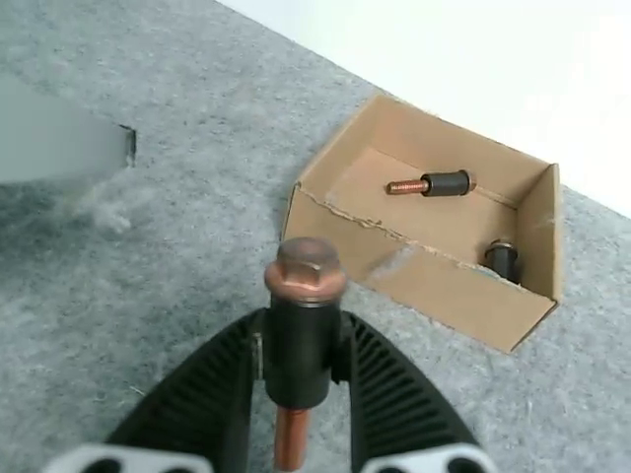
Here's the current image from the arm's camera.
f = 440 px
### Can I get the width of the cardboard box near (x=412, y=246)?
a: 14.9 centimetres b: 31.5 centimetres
a: 14.9 centimetres

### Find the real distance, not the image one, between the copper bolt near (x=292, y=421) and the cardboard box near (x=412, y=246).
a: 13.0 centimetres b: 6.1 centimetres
a: 13.0 centimetres

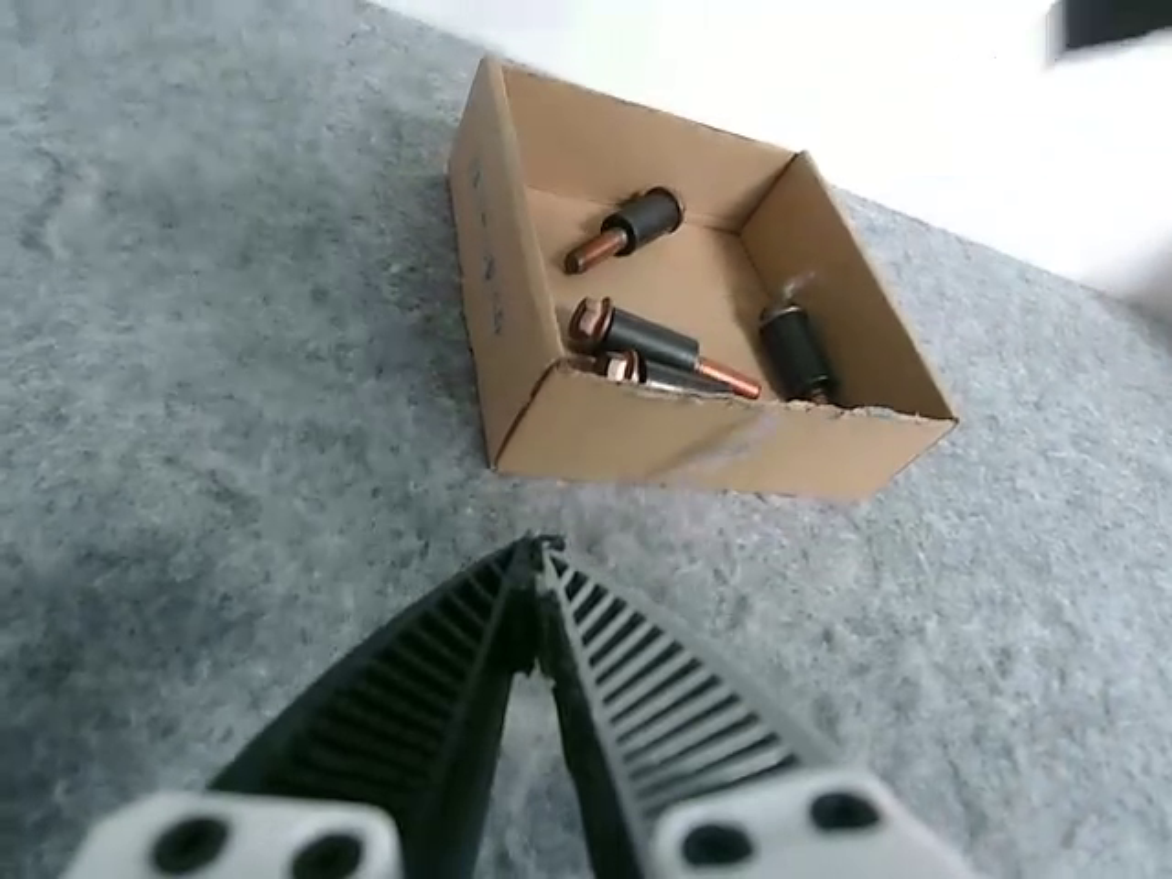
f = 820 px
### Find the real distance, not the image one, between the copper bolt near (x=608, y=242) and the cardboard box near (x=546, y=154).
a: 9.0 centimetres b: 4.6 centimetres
b: 4.6 centimetres

